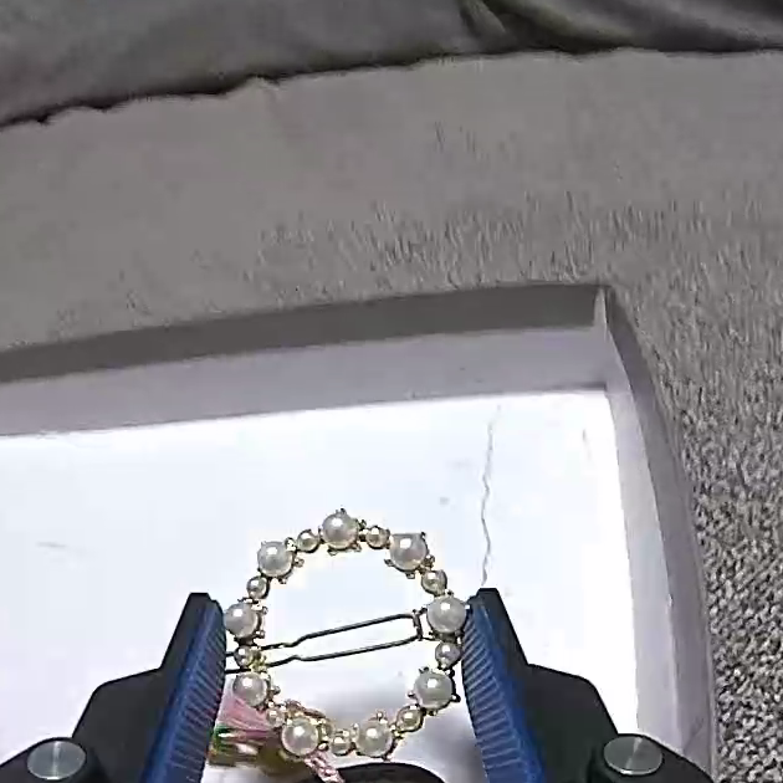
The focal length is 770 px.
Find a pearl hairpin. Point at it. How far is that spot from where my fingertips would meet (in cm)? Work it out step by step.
Where the fingertips would meet: at (341, 642), depth: about 12.9 cm
Pearl hairpin: at (300, 728), depth: about 11.9 cm
Forward = object depth - fingertip depth = 11.9 - 12.9 = -1.0 cm
Right of the fingertips: about -0.7 cm
Down from the fingertips: about 1.2 cm
Distance = sqrt(forward^2 + right^2 + down^2) = sqrt((-1.0)^2 + (-0.7)^2 + 1.2^2) = 1.7 cm
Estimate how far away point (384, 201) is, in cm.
35.9
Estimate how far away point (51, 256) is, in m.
0.426
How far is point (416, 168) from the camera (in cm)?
38.6
